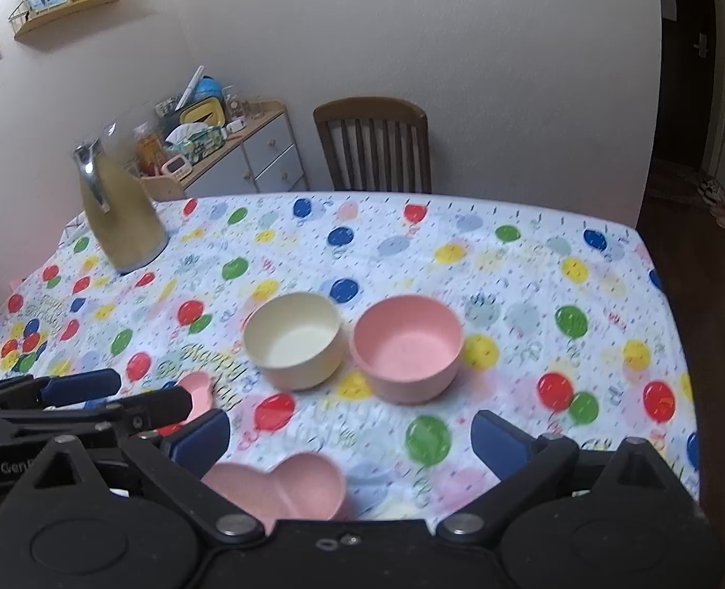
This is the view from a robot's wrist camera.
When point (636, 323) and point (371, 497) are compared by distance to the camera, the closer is point (371, 497).
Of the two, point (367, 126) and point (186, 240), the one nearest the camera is point (186, 240).
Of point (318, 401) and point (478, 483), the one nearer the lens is point (478, 483).
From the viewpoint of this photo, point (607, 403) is thirteen inches away.
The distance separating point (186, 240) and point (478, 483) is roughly twenty-seven inches.
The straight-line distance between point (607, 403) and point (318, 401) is twelve inches.
